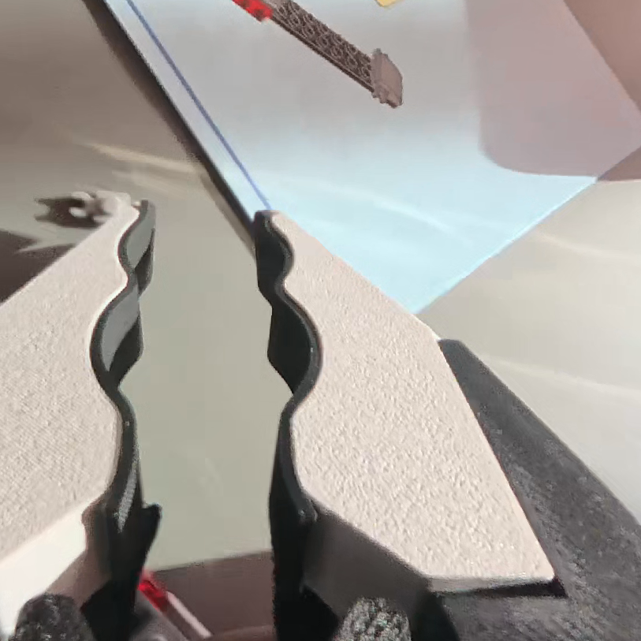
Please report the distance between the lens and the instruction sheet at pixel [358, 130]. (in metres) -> The depth is 0.179 m.
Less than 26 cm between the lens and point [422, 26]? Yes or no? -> yes
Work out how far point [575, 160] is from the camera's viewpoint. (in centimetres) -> The camera is 20.4 cm from point [575, 160].
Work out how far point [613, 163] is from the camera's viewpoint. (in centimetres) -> Point [613, 163] sits about 20.8 cm away.
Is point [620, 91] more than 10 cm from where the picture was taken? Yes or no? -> yes
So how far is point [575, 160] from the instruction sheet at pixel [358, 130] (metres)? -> About 0.069 m, straight-line.
